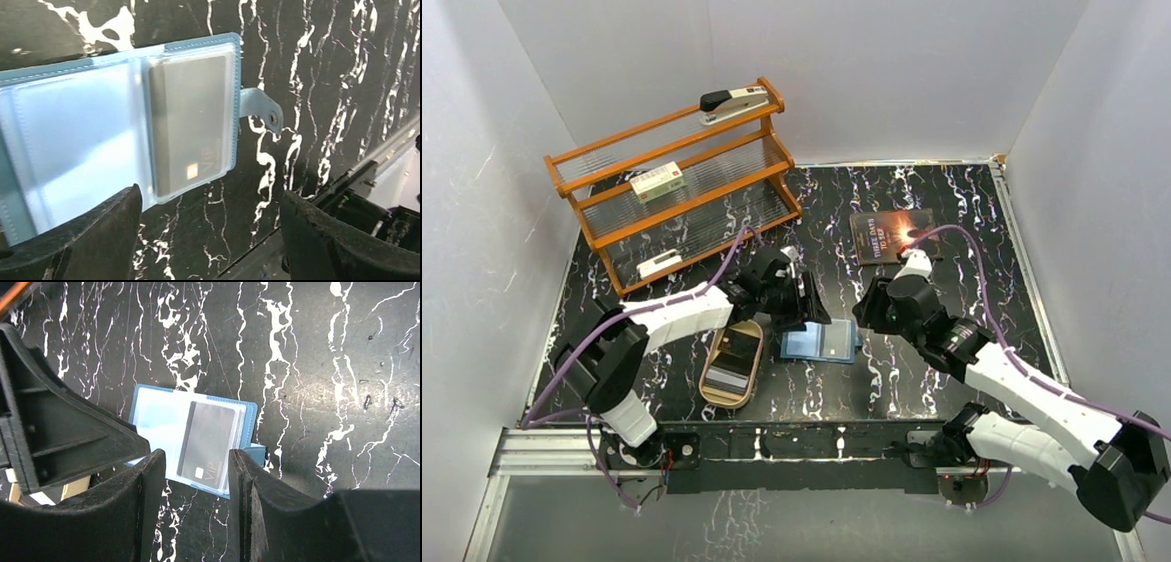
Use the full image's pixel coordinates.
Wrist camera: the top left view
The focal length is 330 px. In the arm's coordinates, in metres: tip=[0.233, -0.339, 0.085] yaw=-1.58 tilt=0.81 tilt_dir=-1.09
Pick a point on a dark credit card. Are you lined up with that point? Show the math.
Dark credit card: at (190, 130)
Spot straight below the gripper: (140, 149)
Offset right in the picture: about 0.035 m
Offset up in the picture: about 0.001 m
Picture right, in the arm's axes = (cos(yaw), sin(yaw)) = (cos(-1.58), sin(-1.58)) = (-0.009, -1.000)
Picture up, in the arm's axes = (-sin(yaw), cos(yaw)) = (1.000, -0.009)
Move = offset right * picture right + offset up * picture up = 0.035 * (-0.009, -1.000) + 0.001 * (1.000, -0.009) = (0.001, -0.035) m
Target = tip + move = (0.233, -0.339) + (0.001, -0.035) = (0.234, -0.374) m
Distance to move = sqrt(0.001^2 + (-0.035)^2) = 0.035 m
Lined up (within 0.02 m)? 0.035 >= 0.02, so no
